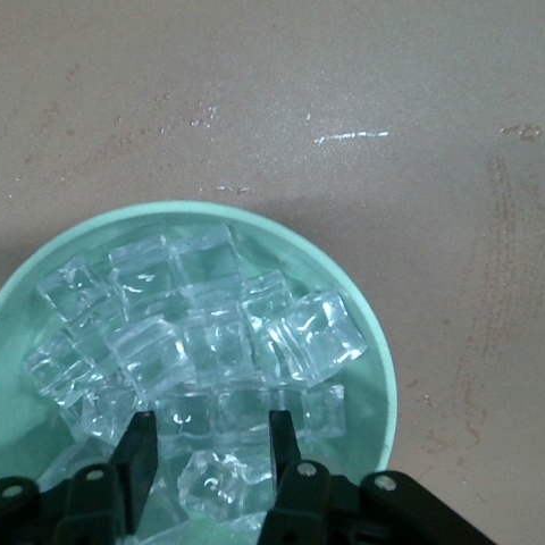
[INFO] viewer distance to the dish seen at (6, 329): 138 mm
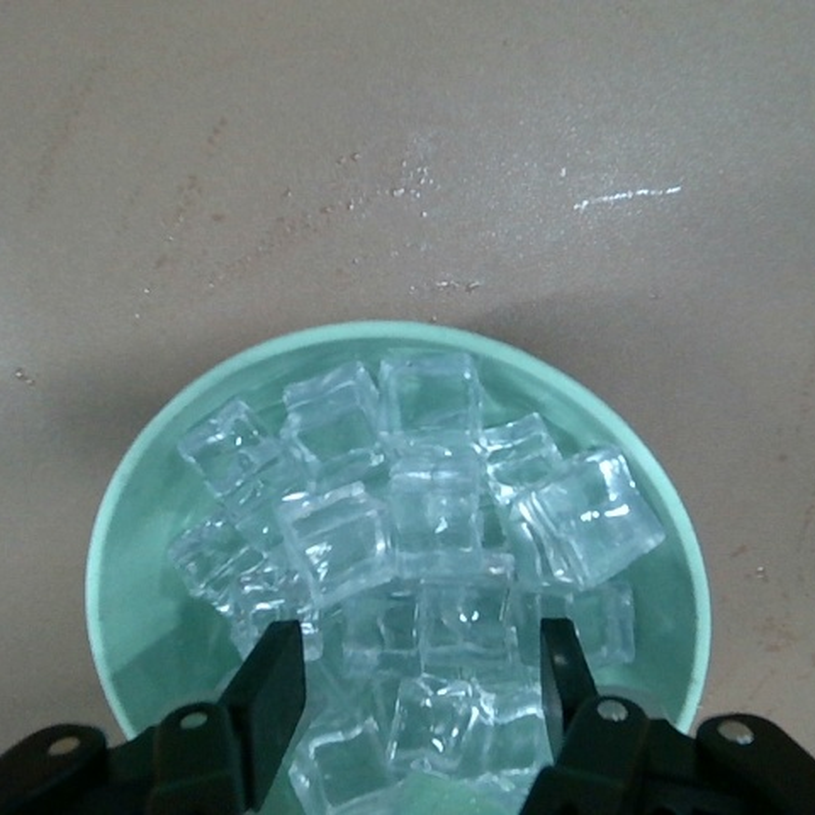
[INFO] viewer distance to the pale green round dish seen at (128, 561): 142 mm
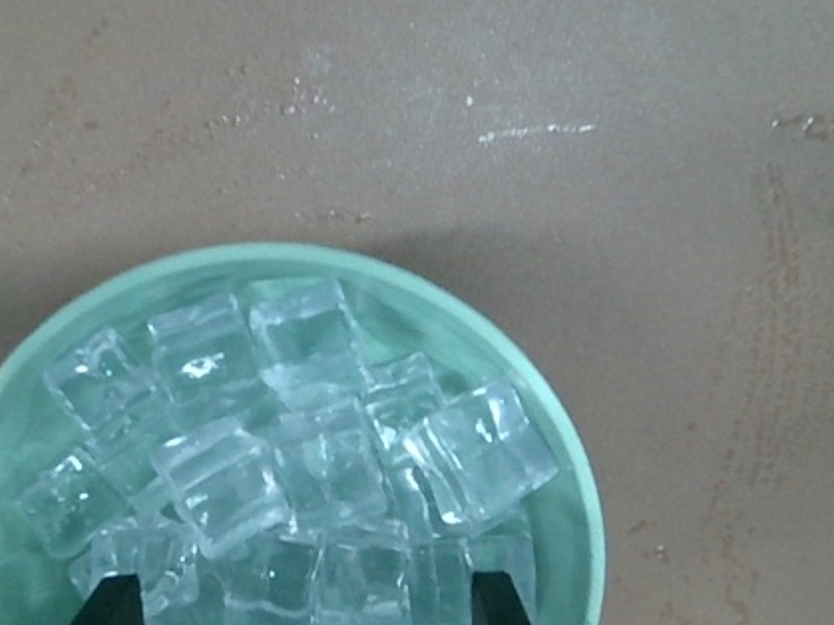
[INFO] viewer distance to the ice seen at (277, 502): 168 mm
